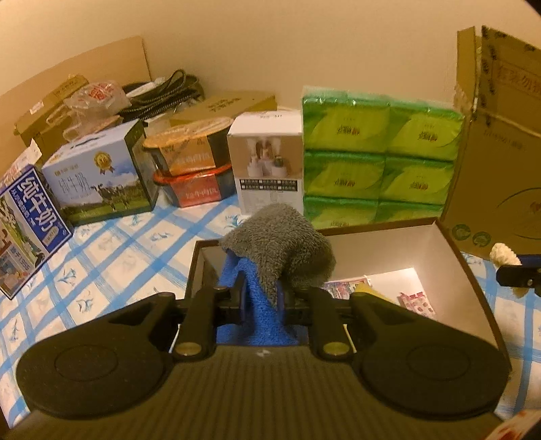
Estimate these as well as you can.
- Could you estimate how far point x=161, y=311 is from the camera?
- about 7.9 cm
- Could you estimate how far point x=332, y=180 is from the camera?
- about 39.7 cm
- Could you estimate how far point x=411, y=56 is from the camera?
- about 61.7 cm
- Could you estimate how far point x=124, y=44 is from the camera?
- about 106.9 cm
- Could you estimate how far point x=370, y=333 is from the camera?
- about 6.8 cm
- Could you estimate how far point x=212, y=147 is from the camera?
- about 49.1 cm
